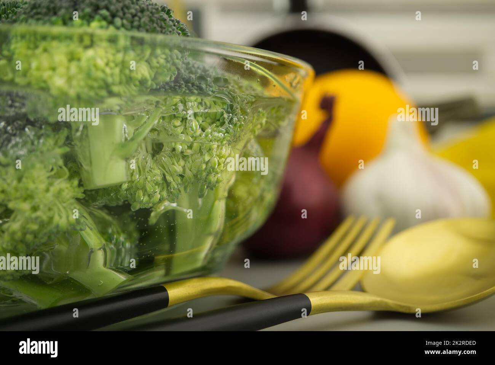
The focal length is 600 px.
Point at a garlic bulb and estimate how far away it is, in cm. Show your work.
Pixel: (413, 183)
Edge pixels: (352, 175), (487, 196)
Span in the image = √((487 - 352)² + (196 - 175)²) = 137 px
Physical span ≈ 5.7 cm
Distance from the camera = focal length · physical span / span in the image = 600 · 5.7 / 137 = 25.0 cm
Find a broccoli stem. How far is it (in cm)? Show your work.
Pixel: (199, 225)
Edge pixels: (178, 272), (225, 170)
Span in the image = √((225 - 178)² + (272 - 170)²) = 112 px
Physical span ≈ 3.3 cm
Distance from the camera = focal length · physical span / span in the image = 600 · 3.3 / 112 = 17.7 cm
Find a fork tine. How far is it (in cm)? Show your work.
Pixel: (313, 259)
Edge pixels: (274, 293), (353, 220)
Span in the image = √((353 - 274)² + (293 - 220)²) = 108 px
Physical span ≈ 3.9 cm
Distance from the camera = focal length · physical span / span in the image = 600 · 3.9 / 108 = 21.7 cm
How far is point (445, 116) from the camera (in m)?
0.33
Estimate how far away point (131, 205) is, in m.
0.16
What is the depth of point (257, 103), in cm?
17.8
